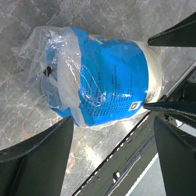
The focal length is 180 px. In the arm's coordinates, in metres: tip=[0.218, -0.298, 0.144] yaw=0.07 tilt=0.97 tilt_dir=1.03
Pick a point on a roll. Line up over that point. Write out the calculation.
Roll: at (103, 78)
Going straight down, the gripper lands at: (89, 113)
Error right in the picture ≈ 0.010 m
Error up in the picture ≈ 0.034 m
Picture right, in the arm's axes = (cos(yaw), sin(yaw)) = (cos(0.07), sin(0.07)) = (0.998, 0.070)
Picture up, in the arm's axes = (-sin(yaw), cos(yaw)) = (-0.070, 0.998)
Move = error right × picture right + error up × picture up = 0.010 × (0.998, 0.070) + 0.034 × (-0.070, 0.998) = (0.008, 0.035) m
Goal = tip + move = (0.218, -0.298) + (0.008, 0.035) = (0.226, -0.263) m
Length of the move = √(0.008² + 0.035²) = 0.036 m
Lined up before moving (within 0.02 m)? 0.036 ≥ 0.02, so no
